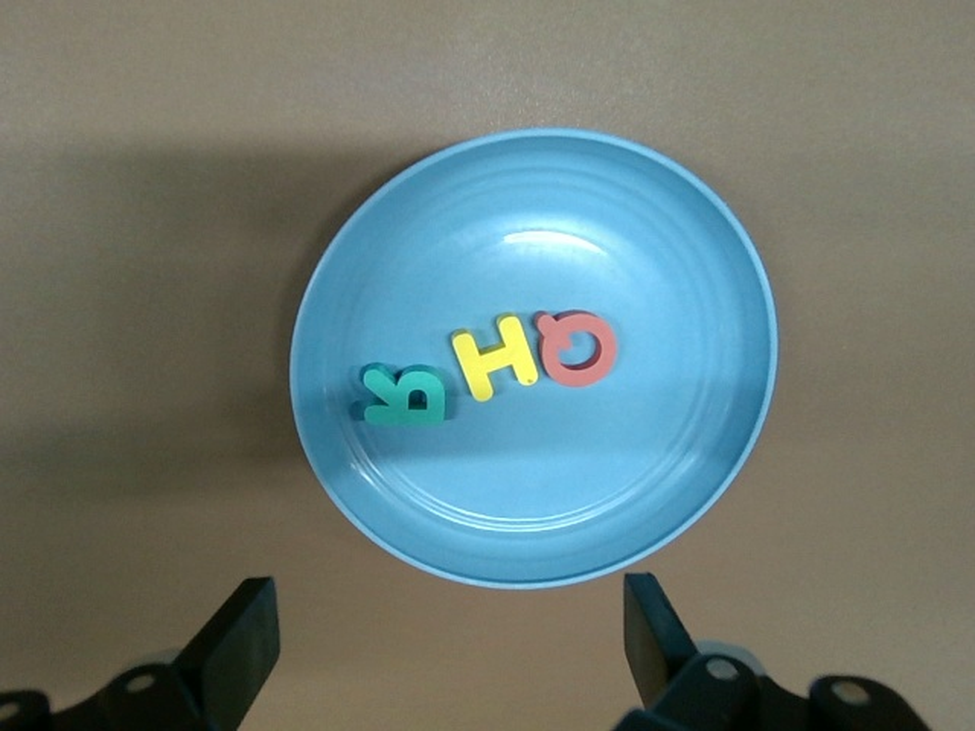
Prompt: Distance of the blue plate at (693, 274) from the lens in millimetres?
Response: 245 mm

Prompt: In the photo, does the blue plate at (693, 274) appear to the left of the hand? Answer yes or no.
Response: No

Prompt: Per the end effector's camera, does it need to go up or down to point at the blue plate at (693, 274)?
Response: Up

